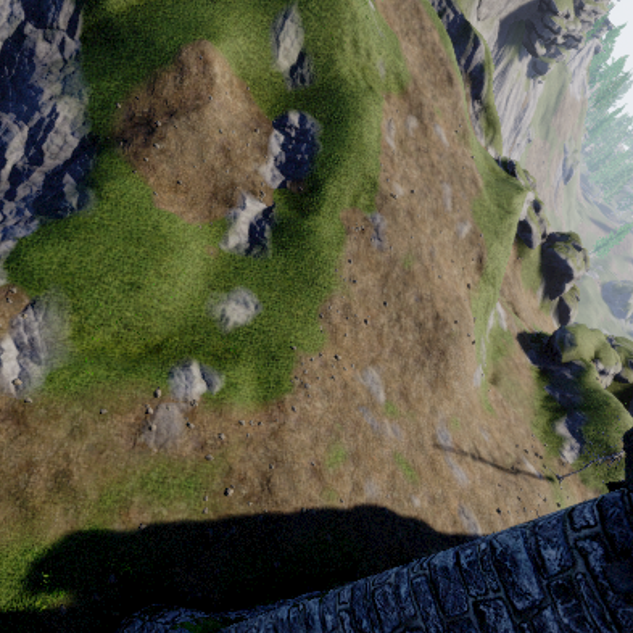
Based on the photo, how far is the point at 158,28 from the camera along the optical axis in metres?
30.3

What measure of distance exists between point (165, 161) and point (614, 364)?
40.7 meters

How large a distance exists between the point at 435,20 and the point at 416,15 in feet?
7.04

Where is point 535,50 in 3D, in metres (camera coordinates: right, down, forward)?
(32.21, -38.80, 88.20)

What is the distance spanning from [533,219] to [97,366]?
48032mm

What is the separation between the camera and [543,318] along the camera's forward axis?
6092 centimetres

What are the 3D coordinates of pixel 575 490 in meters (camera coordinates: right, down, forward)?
(16.50, 11.34, 33.45)

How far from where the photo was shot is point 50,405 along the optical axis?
697 inches

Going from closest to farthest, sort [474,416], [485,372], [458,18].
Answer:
[474,416]
[485,372]
[458,18]

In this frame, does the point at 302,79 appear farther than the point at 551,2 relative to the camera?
No

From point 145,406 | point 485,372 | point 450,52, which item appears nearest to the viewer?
point 145,406

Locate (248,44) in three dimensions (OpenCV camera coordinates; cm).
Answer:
(-420, -1567, 3290)

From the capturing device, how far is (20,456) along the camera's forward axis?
635 inches

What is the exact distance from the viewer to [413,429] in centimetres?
2677

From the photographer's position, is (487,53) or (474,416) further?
(487,53)

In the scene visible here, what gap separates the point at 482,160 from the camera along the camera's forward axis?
1739 inches

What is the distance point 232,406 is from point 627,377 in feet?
137

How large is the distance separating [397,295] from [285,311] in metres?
7.47

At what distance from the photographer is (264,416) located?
2183cm

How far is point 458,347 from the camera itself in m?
31.1

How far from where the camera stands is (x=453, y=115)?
42.1 meters

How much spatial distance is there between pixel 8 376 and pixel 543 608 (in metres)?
18.1

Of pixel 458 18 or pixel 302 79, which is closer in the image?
pixel 302 79
